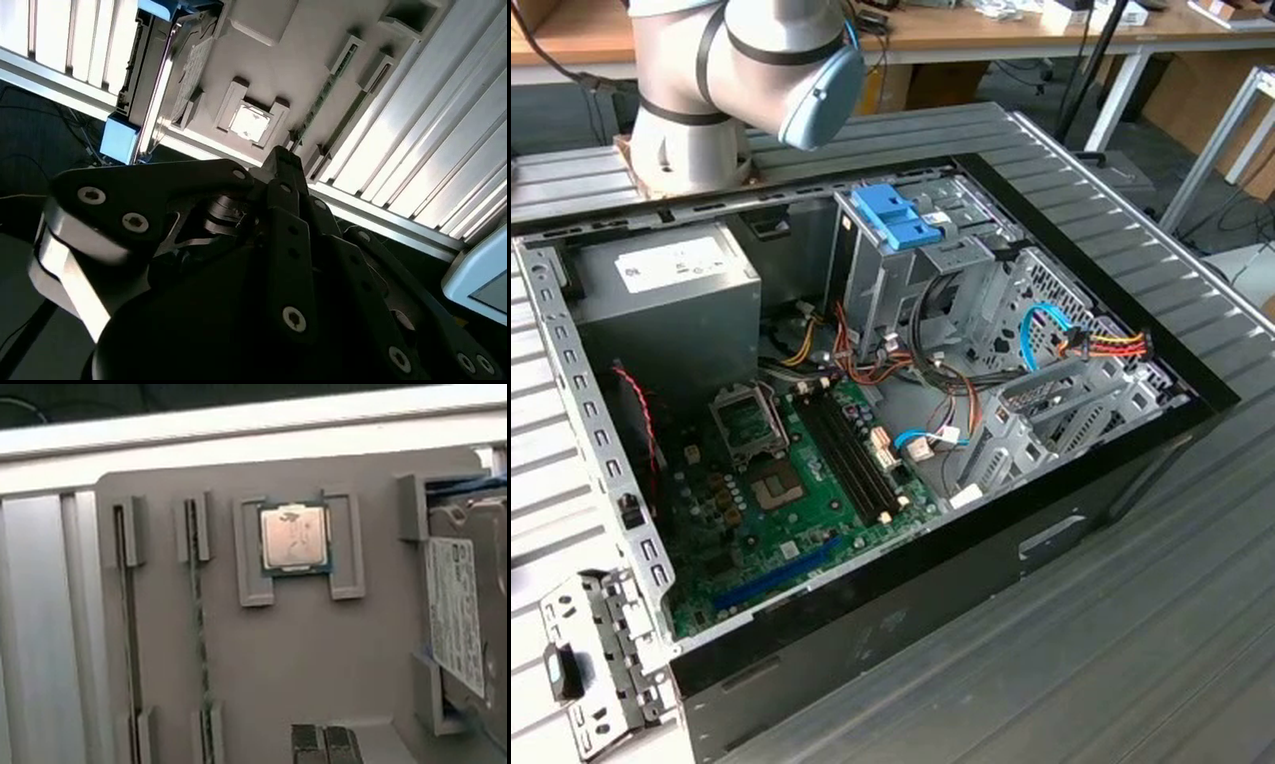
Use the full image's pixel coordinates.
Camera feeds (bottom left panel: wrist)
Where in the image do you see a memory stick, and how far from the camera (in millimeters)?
(201, 643), 346 millimeters

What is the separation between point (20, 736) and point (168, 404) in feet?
2.92

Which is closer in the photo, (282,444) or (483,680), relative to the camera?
(483,680)

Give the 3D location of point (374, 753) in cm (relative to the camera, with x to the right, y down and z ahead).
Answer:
(5.6, 8.2, 30.7)

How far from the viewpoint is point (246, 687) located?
1.156ft

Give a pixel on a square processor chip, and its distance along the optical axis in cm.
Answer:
[295,537], 33.4 cm

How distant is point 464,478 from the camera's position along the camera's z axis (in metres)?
0.29

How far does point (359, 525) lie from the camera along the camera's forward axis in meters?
0.34

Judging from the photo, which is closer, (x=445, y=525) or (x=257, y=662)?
(x=445, y=525)

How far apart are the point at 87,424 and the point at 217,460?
0.07 meters

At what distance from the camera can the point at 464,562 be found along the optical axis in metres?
0.26

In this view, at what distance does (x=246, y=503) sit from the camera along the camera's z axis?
33.6 centimetres

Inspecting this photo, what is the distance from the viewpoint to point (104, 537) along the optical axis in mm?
330

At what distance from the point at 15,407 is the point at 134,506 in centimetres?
95.8

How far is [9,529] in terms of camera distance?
0.35m

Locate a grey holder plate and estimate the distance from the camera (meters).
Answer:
(298, 667), 0.351 meters

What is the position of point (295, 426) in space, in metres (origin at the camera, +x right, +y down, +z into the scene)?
(0.023, -0.081, 0.350)

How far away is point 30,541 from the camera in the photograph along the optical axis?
356 mm

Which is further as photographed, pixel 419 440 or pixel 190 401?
pixel 190 401
